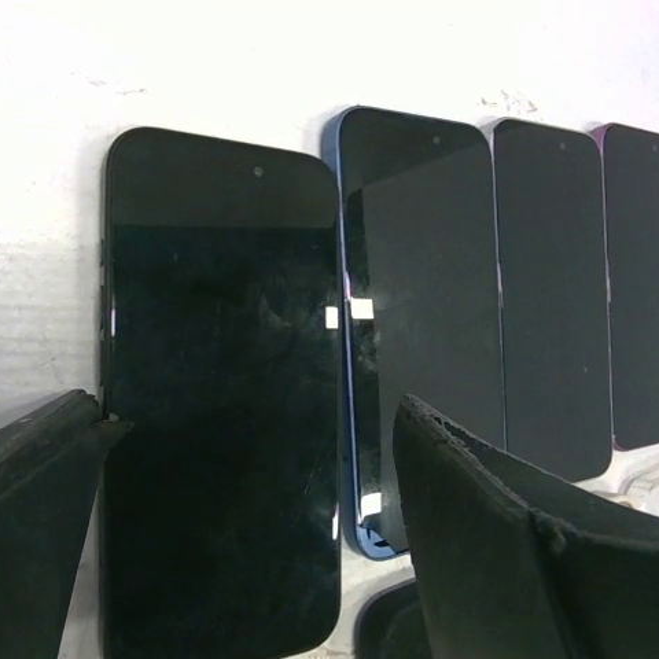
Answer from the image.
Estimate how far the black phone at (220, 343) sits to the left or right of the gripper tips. Left 0.7 centimeters
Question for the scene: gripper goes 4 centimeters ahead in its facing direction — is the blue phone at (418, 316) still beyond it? Yes
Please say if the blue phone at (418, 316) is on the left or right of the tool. Right
